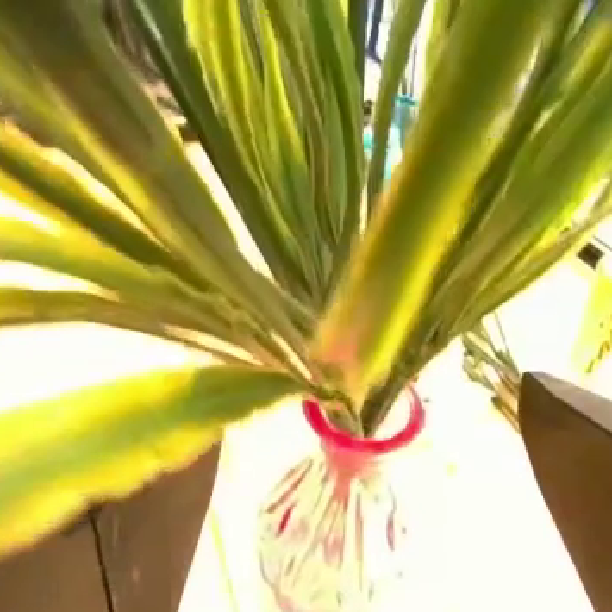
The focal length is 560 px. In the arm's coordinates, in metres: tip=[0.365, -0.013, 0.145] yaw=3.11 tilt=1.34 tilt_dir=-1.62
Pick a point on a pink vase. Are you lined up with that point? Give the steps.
Pink vase: at (333, 557)
Where the gripper would land if it went straight down: below the image
Error right in the image ≈ -0.001 m
Error up in the image ≈ 0.025 m
Image right, in the arm's axes = (cos(yaw), sin(yaw)) = (cos(3.11), sin(3.11)) = (-1.000, 0.032)
Image up, in the arm's axes = (-sin(yaw), cos(yaw)) = (-0.032, -1.000)
Move = error right * image right + error up * image up = -0.001 * (-1.000, 0.032) + 0.025 * (-0.032, -1.000) = (0.000, -0.025) m
Goal = tip + move = (0.365, -0.013) + (0.000, -0.025) = (0.365, -0.038) m
Length of the move = sqrt(0.000^2 + (-0.025)^2) = 0.025 m
Lined up (within 0.02 m)? 0.025 >= 0.02, so no
